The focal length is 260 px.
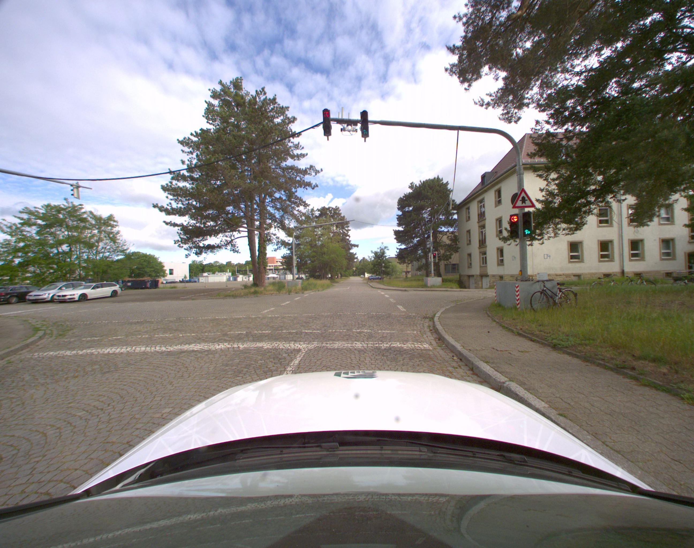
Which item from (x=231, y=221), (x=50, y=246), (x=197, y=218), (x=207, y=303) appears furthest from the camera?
(x=50, y=246)

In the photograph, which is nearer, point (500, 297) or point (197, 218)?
point (500, 297)

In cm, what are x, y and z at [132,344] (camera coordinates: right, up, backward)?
(-547, -177, -647)

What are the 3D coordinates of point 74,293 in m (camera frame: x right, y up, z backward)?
(-22.24, -1.70, -20.83)

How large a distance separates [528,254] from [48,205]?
51209mm

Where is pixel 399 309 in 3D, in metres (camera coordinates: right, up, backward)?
(2.02, -1.57, -11.05)

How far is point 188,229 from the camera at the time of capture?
21.6m

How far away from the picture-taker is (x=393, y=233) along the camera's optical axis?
45.0 metres

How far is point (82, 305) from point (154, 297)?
476cm

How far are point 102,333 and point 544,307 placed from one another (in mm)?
14023

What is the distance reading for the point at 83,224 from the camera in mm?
29238

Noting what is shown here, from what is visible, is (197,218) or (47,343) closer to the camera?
(47,343)

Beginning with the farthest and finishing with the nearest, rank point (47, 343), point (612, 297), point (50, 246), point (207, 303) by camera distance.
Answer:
1. point (50, 246)
2. point (207, 303)
3. point (612, 297)
4. point (47, 343)

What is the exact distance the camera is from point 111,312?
13344 millimetres

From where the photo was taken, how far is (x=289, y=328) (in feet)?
24.7

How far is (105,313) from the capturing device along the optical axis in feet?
43.5

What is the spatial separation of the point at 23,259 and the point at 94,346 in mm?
32648

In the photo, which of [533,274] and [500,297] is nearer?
[500,297]

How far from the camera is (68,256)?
87.1 feet

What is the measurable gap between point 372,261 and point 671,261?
124 ft

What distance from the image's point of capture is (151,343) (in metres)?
6.55

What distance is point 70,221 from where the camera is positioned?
1151 inches

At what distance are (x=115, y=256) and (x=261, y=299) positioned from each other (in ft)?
91.4
